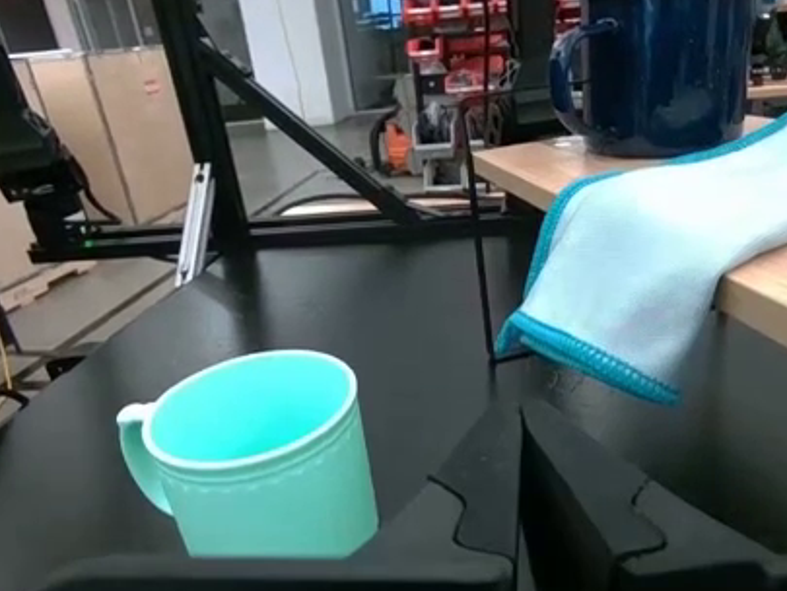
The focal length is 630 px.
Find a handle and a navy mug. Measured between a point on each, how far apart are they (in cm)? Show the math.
Handle: pixel (129, 418), depth ≈ 28.6 cm
Navy mug: pixel (665, 34), depth ≈ 30.8 cm
Gap across the image ≈ 31.4 cm
Depth gap = 30.8 − 28.6 = 2.2 cm
Distance = √(gap across the image² + depth gap²) = √(31.4² + 2.2²) = 31.5 cm
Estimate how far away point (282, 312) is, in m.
0.584
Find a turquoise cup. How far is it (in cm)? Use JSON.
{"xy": [253, 510], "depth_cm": 23.1}
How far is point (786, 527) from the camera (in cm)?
29.3
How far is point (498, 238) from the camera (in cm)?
71.2
